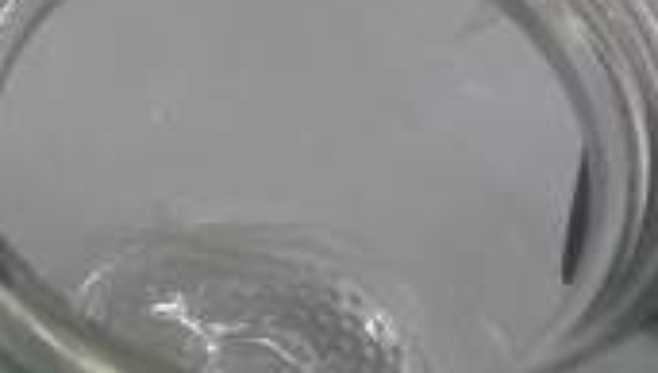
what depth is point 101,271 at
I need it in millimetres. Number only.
174
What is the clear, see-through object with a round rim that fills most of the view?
A glass jar
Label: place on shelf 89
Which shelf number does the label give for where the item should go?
Shelf 89
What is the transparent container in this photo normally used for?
Storing food or other small items
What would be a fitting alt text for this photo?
A blurry close-up looking through the round mouth of an empty clear glass jar.
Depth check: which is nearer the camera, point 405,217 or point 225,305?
point 225,305
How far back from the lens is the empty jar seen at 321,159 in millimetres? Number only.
205
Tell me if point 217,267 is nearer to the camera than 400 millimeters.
Yes
